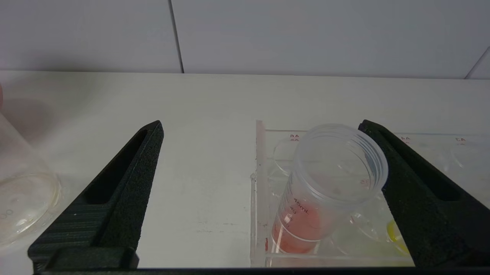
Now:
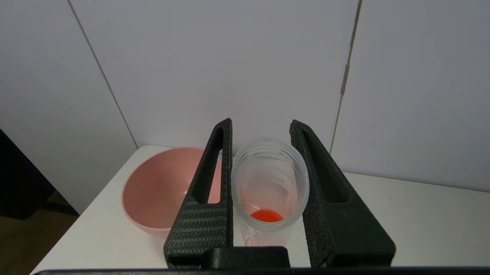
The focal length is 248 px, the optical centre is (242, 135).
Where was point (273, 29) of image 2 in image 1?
out of view
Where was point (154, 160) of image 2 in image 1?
out of view
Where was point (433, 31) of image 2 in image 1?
out of view
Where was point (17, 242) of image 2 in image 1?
out of view
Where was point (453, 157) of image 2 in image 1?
[310, 33]
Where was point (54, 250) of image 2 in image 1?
out of view
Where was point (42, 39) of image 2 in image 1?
out of view
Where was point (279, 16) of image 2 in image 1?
out of view
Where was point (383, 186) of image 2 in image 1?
[242, 82]
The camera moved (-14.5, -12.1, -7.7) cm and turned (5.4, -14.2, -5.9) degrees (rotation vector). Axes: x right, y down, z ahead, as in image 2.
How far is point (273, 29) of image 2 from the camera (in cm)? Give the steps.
Match in image 1: out of view, so can't triangulate
Depth ≈ 31.7 cm
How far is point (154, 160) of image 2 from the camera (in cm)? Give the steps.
Match in image 1: out of view, so can't triangulate
Depth ≈ 39.8 cm
